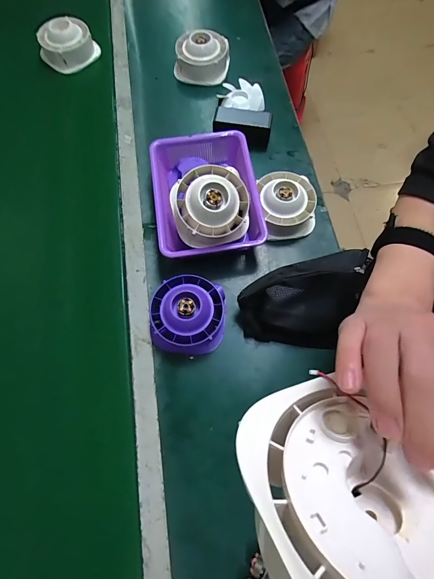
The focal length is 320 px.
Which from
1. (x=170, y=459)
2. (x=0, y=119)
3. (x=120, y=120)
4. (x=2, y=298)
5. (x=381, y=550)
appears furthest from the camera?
(x=0, y=119)

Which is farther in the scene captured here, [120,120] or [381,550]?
[120,120]

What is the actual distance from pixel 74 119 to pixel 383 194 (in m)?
1.412

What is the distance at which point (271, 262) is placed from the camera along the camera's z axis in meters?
0.636

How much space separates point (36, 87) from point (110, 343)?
75.7cm

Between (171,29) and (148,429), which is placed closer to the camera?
(148,429)

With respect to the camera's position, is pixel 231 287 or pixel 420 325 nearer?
pixel 420 325

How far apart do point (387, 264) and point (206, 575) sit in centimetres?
52.2

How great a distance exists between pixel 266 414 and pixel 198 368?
38.0 centimetres

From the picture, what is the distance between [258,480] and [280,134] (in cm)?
73.6

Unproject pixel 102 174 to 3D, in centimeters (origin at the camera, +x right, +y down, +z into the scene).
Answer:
(-25.9, -26.0, 72.1)

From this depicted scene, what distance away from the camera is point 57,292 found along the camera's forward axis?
59.0cm

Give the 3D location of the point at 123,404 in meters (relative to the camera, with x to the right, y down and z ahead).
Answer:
(-0.174, 0.214, 0.593)

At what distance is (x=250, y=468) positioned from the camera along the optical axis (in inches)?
6.55

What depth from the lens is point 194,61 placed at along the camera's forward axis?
0.781m

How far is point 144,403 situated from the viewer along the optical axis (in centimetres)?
54.5

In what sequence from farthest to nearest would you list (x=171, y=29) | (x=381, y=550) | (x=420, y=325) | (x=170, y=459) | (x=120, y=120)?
(x=171, y=29) → (x=120, y=120) → (x=170, y=459) → (x=420, y=325) → (x=381, y=550)

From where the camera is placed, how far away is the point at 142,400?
1.795 feet

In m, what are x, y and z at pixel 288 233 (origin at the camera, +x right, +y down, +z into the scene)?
(0.145, -0.114, 0.648)

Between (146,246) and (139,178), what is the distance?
0.525 ft

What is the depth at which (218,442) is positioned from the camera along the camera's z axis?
1.718ft

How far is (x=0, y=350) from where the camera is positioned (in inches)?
21.92

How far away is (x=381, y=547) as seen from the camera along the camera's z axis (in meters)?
0.143
